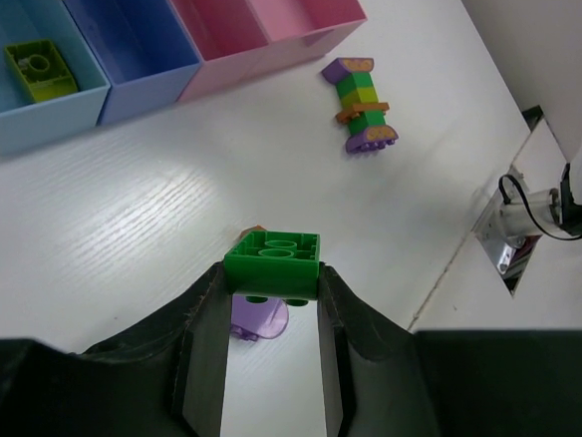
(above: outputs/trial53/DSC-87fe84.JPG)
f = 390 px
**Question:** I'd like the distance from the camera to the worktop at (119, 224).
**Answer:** About 31.5 centimetres from the camera.

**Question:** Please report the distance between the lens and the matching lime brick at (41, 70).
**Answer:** Looks like 28.7 centimetres.

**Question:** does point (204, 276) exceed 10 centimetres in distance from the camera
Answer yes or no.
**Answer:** yes

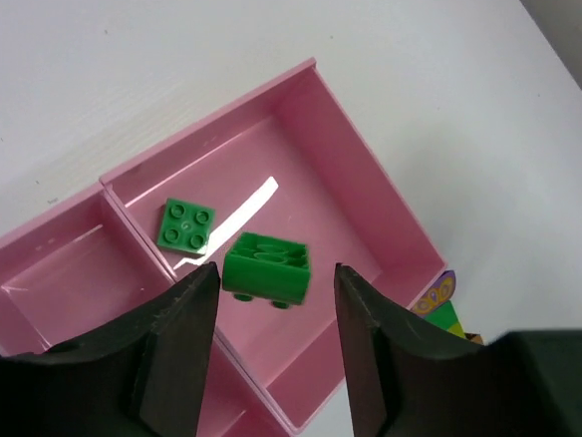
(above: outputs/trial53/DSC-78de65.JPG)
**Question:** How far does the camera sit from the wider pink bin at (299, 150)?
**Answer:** Depth: 31.3 centimetres.

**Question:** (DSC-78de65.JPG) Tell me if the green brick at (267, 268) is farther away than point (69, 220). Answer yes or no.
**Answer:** no

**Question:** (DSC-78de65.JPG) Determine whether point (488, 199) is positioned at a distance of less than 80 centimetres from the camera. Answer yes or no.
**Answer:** yes

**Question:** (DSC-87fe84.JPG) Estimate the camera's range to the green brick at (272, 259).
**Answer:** It's about 13.2 centimetres away.

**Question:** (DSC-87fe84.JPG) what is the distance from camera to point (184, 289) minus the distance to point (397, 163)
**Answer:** Just about -19.0 centimetres.

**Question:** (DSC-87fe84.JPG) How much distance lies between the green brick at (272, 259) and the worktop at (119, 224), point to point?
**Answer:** Close to 22.6 centimetres.

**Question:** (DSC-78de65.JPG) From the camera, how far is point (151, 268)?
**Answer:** Maybe 21.1 centimetres.

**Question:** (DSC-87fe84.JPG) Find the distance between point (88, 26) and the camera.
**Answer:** Maybe 33.1 centimetres.

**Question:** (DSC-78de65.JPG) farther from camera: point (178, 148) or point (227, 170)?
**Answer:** My answer is point (227, 170).

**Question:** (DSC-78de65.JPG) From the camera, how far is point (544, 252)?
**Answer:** It's 42.2 centimetres away.

